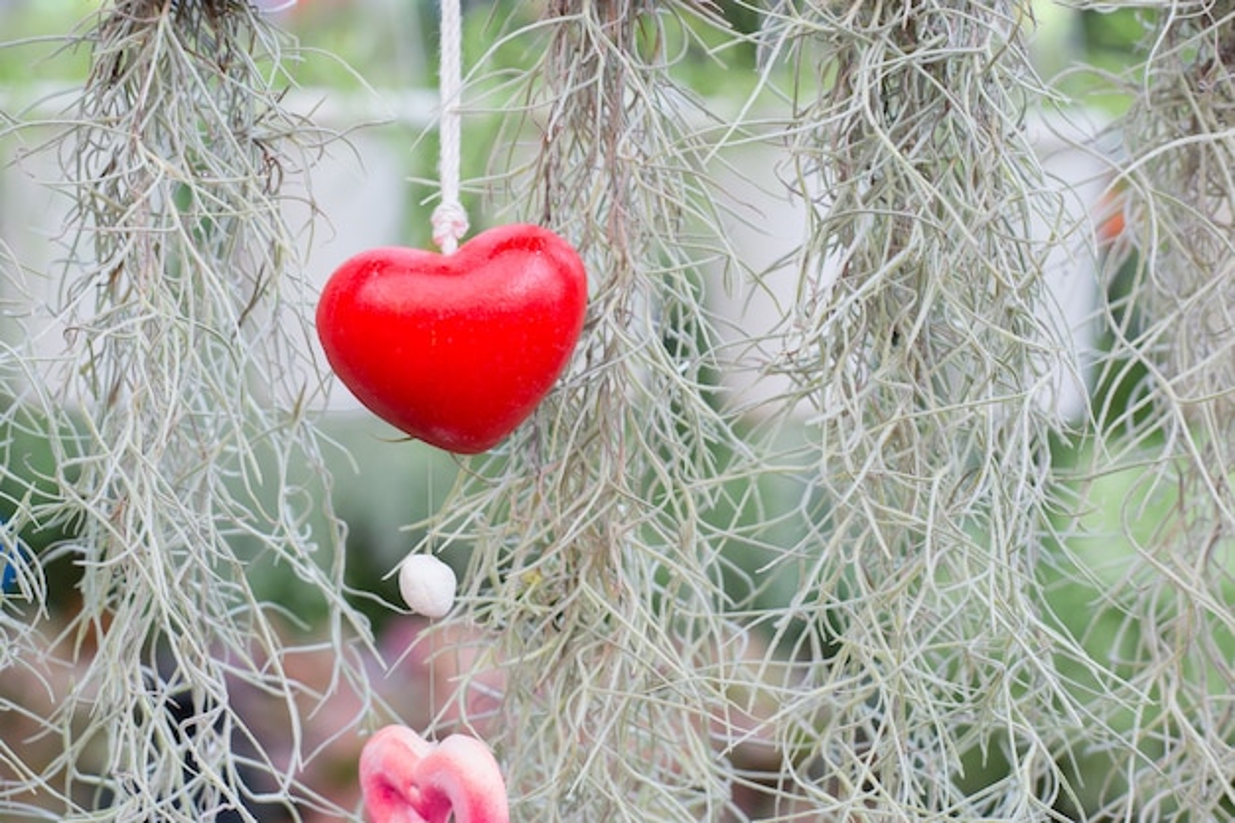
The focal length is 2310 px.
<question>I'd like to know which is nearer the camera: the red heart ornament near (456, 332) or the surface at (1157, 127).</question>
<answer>The red heart ornament near (456, 332).</answer>
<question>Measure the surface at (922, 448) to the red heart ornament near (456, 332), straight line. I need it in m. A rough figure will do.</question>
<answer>0.14 m.</answer>
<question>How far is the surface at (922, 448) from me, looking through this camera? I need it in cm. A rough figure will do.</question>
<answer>65 cm.</answer>
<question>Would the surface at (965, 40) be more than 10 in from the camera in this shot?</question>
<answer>Yep.</answer>
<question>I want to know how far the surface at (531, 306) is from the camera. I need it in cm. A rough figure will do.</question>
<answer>59 cm.</answer>
